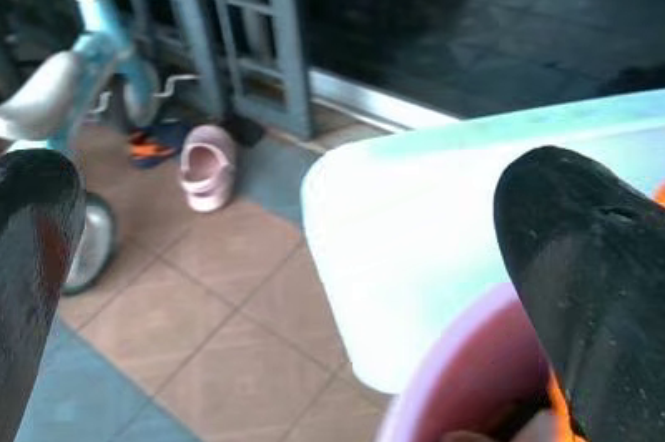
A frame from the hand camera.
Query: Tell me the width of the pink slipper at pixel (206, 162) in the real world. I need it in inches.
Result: 3.8
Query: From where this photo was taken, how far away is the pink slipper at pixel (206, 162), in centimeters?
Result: 123.9
